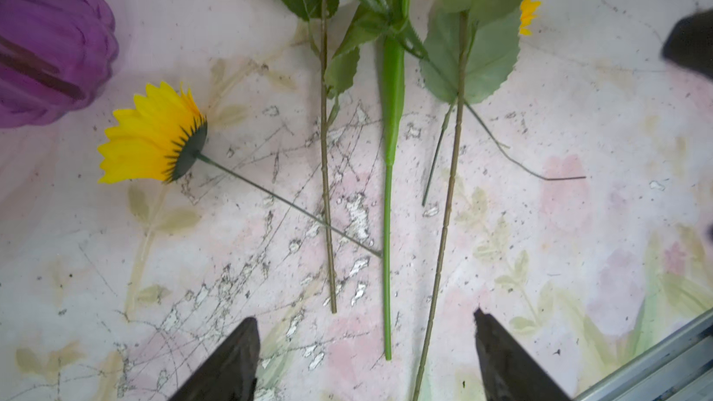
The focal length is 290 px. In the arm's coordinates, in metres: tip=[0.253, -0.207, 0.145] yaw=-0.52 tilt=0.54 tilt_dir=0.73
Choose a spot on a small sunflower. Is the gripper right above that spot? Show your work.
Small sunflower: pixel (152, 136)
Where the gripper would land: (336, 245)
Offset right in the picture ~ -0.106 m
Offset up in the picture ~ 0.071 m
Picture right, in the arm's axes = (cos(yaw), sin(yaw)) = (cos(-0.52), sin(-0.52)) = (0.868, -0.497)
Picture up, in the arm's axes = (-sin(yaw), cos(yaw)) = (0.497, 0.868)
Move = offset right * picture right + offset up * picture up = -0.106 * (0.868, -0.497) + 0.071 * (0.497, 0.868) = (-0.057, 0.114) m
New position = tip + move = (0.253, -0.207) + (-0.057, 0.114) = (0.196, -0.093) m
Length of the move = sqrt((-0.057)**2 + 0.114**2) = 0.127 m
Lined up (within 0.02 m)? 0.127 >= 0.02, so no
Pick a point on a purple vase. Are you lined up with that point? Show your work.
Purple vase: pixel (26, 27)
Where the gripper would land: (336, 245)
Offset right in the picture ~ -0.153 m
Offset up in the picture ~ 0.115 m
Picture right, in the arm's axes = (cos(yaw), sin(yaw)) = (cos(-0.52), sin(-0.52)) = (0.868, -0.497)
Picture up, in the arm's axes = (-sin(yaw), cos(yaw)) = (0.497, 0.868)
Move = offset right * picture right + offset up * picture up = -0.153 * (0.868, -0.497) + 0.115 * (0.497, 0.868) = (-0.076, 0.176) m
New position = tip + move = (0.253, -0.207) + (-0.076, 0.176) = (0.177, -0.031) m
Length of the move = sqrt((-0.076)**2 + 0.176**2) = 0.192 m
Lined up (within 0.02 m)? 0.192 >= 0.02, so no
